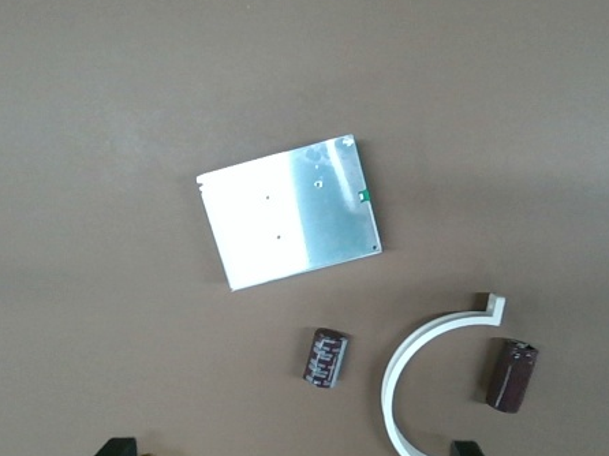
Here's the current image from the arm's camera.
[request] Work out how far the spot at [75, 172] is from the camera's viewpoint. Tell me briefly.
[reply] Roughly 47.6 centimeters.
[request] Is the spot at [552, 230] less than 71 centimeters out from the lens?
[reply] Yes
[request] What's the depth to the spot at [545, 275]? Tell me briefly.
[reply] Around 46.6 centimeters.
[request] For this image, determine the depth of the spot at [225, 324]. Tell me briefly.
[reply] About 48.5 centimeters.
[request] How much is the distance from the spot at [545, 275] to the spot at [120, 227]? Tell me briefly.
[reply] It comes to 38.3 centimeters.
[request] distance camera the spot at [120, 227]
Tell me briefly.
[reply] Estimated at 47.9 centimeters.
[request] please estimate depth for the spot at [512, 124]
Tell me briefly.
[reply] Roughly 45.3 centimeters from the viewpoint.
